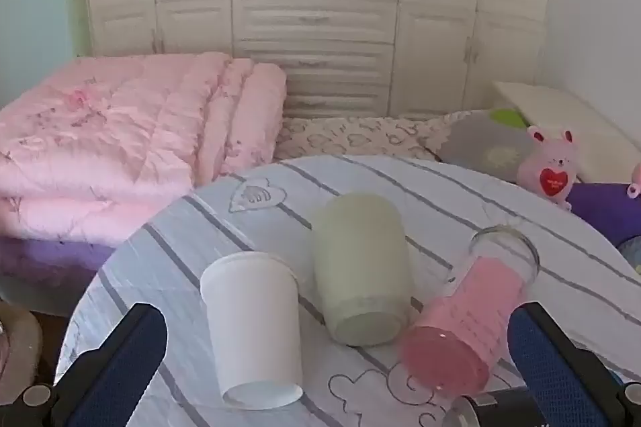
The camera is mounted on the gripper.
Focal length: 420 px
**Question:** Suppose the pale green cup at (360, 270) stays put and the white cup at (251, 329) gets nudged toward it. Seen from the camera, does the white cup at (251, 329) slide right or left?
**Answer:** right

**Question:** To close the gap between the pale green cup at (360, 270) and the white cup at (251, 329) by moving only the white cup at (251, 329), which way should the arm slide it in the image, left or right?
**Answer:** right

